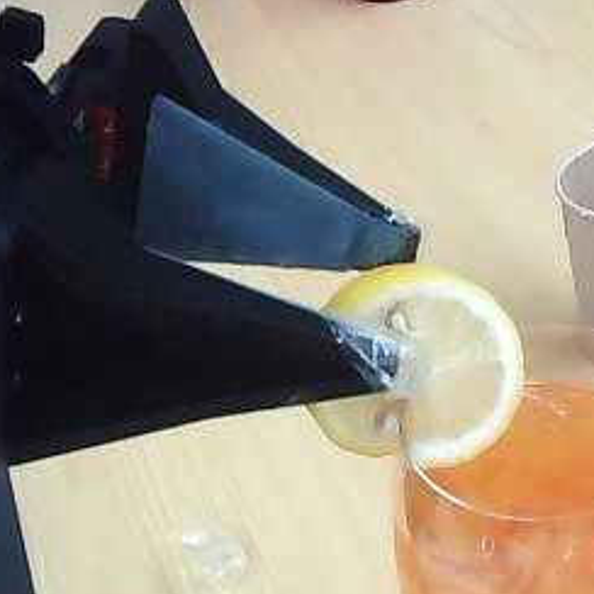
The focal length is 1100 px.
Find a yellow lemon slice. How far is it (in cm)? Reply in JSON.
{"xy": [458, 383], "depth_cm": 24.3}
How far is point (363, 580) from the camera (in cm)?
47.9
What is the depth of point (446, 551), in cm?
24.3
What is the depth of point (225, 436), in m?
0.558
